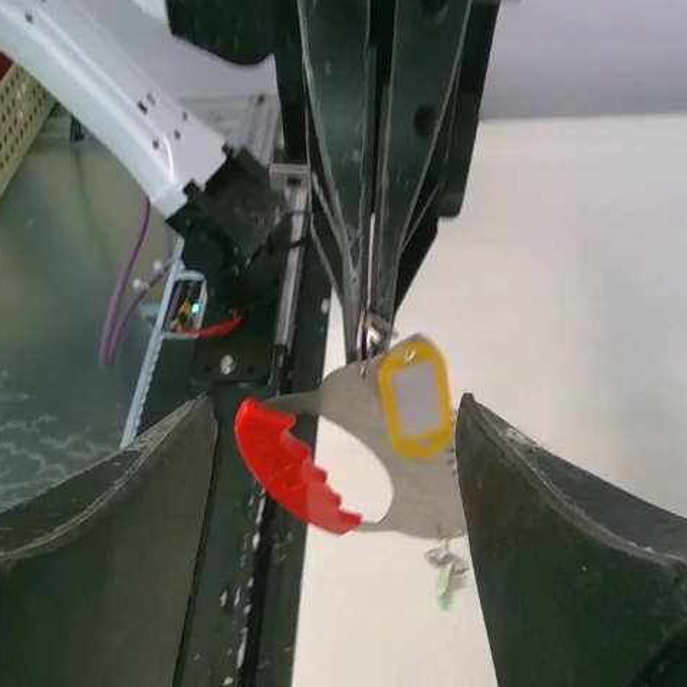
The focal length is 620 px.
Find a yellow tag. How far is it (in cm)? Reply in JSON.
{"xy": [413, 377], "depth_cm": 19.6}
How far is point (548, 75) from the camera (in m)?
0.717
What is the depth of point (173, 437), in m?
0.113
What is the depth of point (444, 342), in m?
0.546
